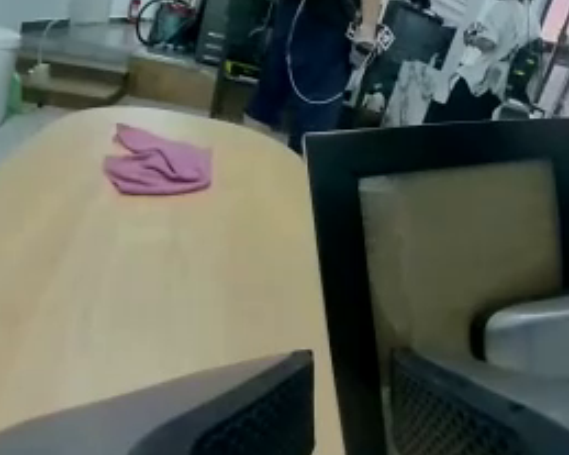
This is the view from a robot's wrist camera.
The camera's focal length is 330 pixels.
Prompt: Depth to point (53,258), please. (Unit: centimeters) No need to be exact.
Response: 31

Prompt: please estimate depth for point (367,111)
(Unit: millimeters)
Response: 2593

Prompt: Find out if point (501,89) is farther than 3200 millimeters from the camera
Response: no

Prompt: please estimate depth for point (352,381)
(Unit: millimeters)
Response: 110

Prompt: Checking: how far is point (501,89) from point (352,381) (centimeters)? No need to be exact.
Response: 204

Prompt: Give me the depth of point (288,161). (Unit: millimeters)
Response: 674

